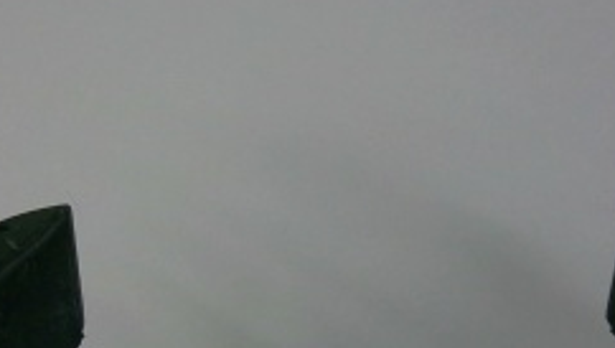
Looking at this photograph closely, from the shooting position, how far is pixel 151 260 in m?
0.175

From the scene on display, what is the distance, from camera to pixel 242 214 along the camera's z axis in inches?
7.12

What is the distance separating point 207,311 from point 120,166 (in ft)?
0.222

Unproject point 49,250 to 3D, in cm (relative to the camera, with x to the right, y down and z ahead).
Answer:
(-3.7, 1.1, 7.8)

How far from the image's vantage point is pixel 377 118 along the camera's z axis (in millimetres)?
196

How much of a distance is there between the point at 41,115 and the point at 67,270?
6.18 inches

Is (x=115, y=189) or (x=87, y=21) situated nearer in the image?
(x=115, y=189)

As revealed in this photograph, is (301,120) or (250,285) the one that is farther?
(301,120)

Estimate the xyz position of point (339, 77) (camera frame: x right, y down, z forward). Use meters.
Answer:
(0.012, -0.036, 0.210)

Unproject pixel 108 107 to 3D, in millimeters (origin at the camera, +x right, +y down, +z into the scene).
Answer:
(-78, -26, 216)

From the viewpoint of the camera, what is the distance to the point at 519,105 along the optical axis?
191 millimetres

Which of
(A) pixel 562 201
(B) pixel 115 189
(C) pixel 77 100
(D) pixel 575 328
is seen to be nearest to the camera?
(D) pixel 575 328

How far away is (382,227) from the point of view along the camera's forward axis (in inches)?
6.75

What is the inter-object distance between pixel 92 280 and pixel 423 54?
142mm

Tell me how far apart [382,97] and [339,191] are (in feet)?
0.139

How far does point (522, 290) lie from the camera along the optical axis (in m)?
0.154

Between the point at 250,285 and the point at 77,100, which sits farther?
the point at 77,100

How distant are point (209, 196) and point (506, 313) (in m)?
0.099

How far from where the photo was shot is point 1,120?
0.721 feet

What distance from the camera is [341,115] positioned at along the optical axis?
0.653 ft

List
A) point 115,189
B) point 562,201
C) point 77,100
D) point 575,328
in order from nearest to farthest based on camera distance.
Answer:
point 575,328
point 562,201
point 115,189
point 77,100

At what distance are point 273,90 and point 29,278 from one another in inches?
5.78

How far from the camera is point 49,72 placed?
233 millimetres
